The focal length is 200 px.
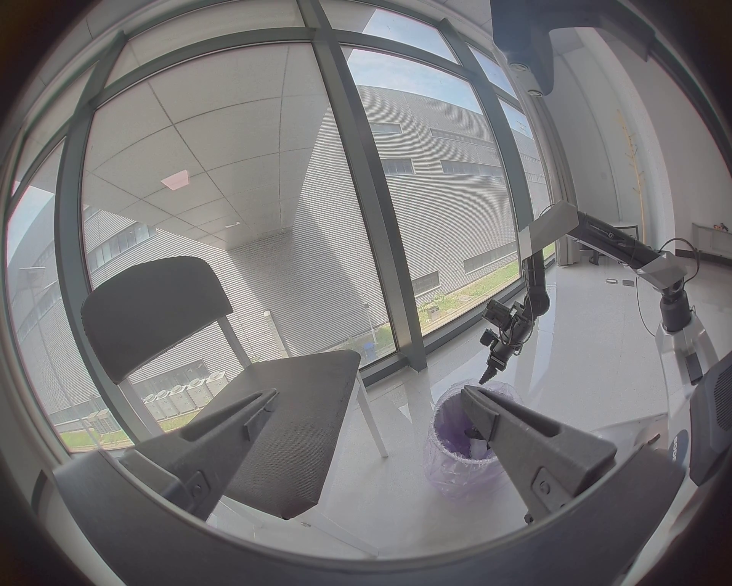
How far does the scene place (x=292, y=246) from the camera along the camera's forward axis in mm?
794

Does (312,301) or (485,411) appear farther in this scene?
(312,301)

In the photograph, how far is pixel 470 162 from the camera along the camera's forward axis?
112.9 cm

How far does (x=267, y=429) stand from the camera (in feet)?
0.87

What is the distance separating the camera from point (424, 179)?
999 millimetres

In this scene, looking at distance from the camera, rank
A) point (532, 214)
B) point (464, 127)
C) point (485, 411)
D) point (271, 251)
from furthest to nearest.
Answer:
1. point (532, 214)
2. point (464, 127)
3. point (271, 251)
4. point (485, 411)

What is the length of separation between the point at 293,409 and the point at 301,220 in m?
0.73

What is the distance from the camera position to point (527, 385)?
2.058 ft

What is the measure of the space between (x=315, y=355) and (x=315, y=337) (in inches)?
16.29

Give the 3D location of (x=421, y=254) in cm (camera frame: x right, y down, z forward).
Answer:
(30.4, -21.7, 105.0)

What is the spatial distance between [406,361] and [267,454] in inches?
34.70

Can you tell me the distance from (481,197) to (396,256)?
37.64 inches

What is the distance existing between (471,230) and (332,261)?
3.098 ft

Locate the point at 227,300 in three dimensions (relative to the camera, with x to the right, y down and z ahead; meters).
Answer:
(-0.425, 0.019, 0.530)

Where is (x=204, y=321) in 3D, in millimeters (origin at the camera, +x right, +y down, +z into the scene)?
(-432, 71, 435)

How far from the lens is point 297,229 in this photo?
0.79 meters

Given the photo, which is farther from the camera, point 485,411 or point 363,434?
point 363,434

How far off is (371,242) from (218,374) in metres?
0.93

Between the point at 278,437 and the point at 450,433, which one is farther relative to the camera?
the point at 450,433

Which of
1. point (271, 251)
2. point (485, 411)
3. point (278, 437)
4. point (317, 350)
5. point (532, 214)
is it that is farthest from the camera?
point (532, 214)

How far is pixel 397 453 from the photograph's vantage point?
0.56 meters

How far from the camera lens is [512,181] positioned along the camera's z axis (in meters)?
1.31

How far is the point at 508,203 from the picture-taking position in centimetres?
134.8
